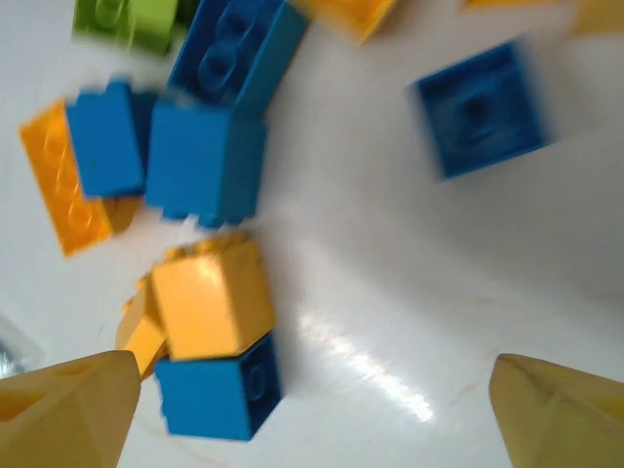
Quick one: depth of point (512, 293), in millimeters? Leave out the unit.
136
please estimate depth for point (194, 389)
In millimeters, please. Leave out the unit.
150
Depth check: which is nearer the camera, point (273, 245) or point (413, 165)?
point (413, 165)
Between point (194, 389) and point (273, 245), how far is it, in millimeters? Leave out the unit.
65
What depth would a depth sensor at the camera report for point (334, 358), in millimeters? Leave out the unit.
161
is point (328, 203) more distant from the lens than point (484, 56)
yes
